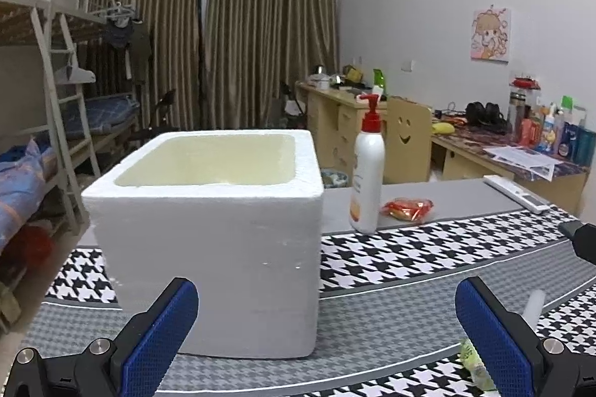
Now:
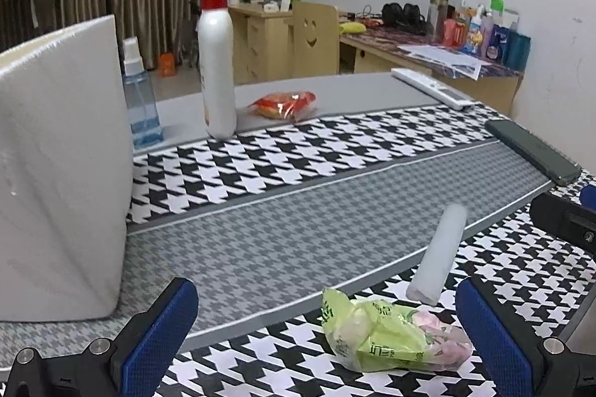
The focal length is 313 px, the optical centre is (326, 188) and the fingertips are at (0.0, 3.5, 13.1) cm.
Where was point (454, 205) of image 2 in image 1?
[536, 291]
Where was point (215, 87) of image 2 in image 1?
[369, 194]
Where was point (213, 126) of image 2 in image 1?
[360, 224]
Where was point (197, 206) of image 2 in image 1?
[362, 285]
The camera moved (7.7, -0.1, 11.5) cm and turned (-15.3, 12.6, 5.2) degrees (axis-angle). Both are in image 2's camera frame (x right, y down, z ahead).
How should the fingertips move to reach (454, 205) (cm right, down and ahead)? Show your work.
Same point in image 1: (536, 291)
Lens distortion: too large to triangulate
Depth by eye ≈ 25.8 cm
Right of the camera ≈ 11.3 cm
Down from the camera ≈ 1.5 cm
Offset = (right, down, depth) - fingertips = (11.3, 1.5, 25.8) - (0.0, 3.5, 13.1) = (11.3, -2.0, 12.7) cm
Is that point where the fingertips would close? no
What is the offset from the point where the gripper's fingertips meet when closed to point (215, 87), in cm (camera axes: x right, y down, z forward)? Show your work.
Same point in image 1: (369, 194)
Lens distortion: too large to triangulate
Depth by eye ≈ 30.1 cm
Right of the camera ≈ -11.6 cm
Down from the camera ≈ -10.6 cm
Offset = (right, down, depth) - fingertips = (-11.6, -10.6, 30.1) - (0.0, 3.5, 13.1) = (-11.6, -14.1, 17.0) cm
Is that point where the fingertips would close? no
